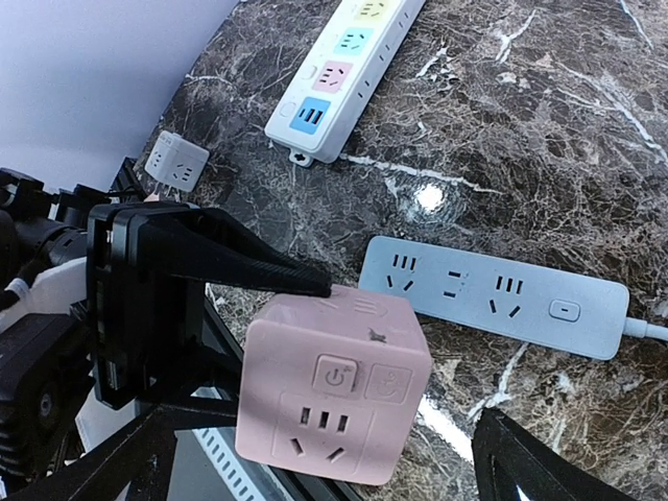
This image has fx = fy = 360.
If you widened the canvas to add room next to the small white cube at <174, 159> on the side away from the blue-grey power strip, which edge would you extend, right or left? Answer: left
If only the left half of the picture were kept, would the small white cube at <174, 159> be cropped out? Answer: no
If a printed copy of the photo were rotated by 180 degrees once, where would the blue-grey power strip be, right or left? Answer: left
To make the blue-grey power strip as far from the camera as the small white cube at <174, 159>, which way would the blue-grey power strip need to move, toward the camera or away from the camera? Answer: away from the camera
